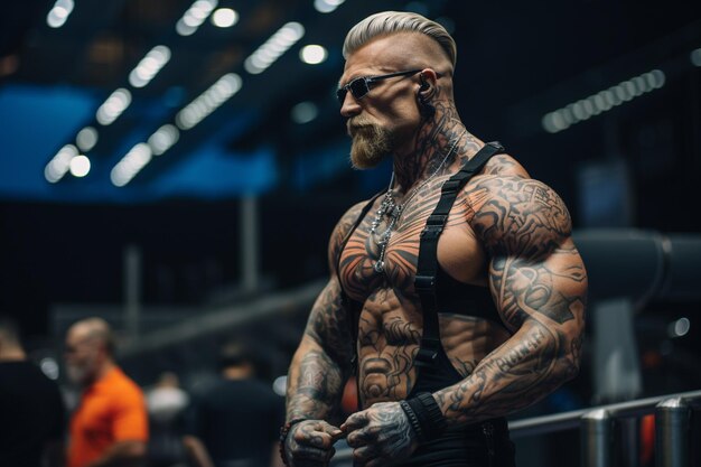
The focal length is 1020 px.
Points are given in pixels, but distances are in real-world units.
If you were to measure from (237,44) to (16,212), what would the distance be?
6.39 metres

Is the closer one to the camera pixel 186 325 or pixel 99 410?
pixel 99 410

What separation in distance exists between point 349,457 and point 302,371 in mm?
1082

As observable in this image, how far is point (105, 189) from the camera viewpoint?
18828 mm

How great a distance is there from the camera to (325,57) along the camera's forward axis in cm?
1496

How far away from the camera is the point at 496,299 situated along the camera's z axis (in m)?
2.48

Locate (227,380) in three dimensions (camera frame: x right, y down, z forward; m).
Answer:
(-0.74, 0.89, 6.18)

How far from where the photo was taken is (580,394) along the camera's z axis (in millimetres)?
13172

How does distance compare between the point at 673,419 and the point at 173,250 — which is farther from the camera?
the point at 173,250

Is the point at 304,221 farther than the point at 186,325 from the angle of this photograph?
Yes

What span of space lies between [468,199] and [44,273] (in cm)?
1757

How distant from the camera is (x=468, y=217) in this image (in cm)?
256

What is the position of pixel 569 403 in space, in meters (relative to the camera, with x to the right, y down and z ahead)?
(2.29, 1.78, 10.70)

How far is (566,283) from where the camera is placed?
95.2 inches

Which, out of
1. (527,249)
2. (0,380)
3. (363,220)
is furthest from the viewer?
(0,380)

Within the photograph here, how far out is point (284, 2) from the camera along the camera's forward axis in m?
13.1

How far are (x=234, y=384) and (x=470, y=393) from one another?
3914 millimetres

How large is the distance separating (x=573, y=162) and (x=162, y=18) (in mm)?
6949

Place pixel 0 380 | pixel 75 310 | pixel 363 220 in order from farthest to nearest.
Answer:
pixel 75 310
pixel 0 380
pixel 363 220

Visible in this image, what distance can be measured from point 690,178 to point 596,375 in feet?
24.9

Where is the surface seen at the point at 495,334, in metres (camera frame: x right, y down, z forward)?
(0.36, 0.25, 2.58)

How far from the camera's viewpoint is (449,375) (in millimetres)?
2531

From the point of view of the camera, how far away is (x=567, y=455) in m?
6.80
